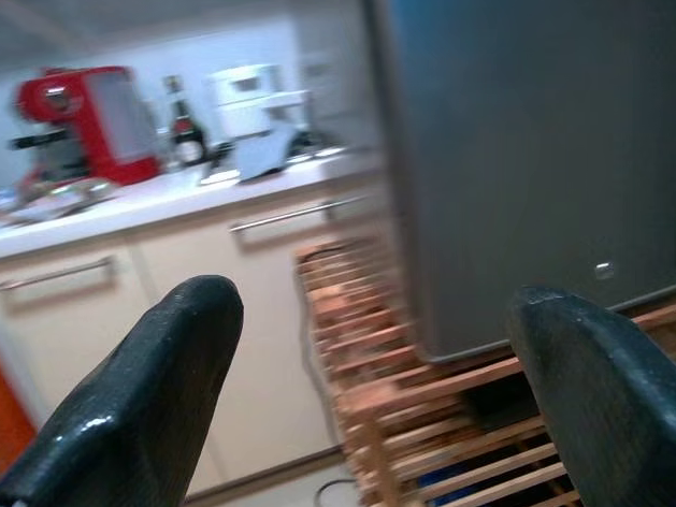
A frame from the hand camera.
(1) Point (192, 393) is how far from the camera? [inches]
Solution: around 3.0 inches
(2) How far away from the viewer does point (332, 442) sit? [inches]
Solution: around 44.0 inches
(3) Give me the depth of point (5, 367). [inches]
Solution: around 34.6 inches
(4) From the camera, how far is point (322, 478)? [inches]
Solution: around 43.2 inches
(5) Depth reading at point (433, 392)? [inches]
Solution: around 18.3 inches
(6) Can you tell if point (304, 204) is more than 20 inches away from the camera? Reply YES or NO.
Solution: YES
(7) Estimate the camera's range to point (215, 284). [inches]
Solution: around 3.7 inches
